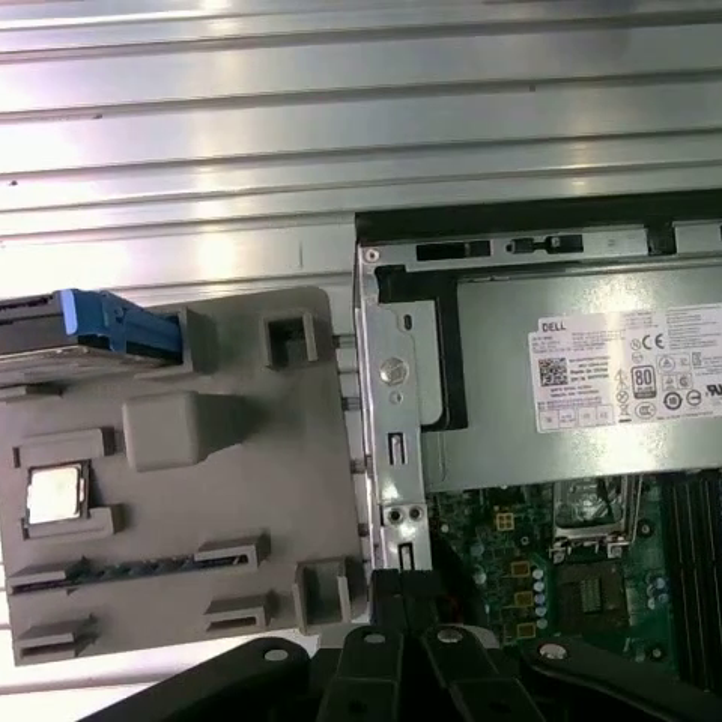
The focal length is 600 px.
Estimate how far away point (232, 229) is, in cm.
38.3
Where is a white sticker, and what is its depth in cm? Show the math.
Pixel: (632, 367)
Edges: (627, 312), (637, 421)
Apparent size = sqrt((637 - 627)^2 + (421 - 312)^2) = 109 px
Real size: about 4.1 cm
Depth = focal length * real size / apparent size = 600 * 4.1 / 109 = 22.6 cm
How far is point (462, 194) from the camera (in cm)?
38.7
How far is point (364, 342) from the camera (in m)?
0.208
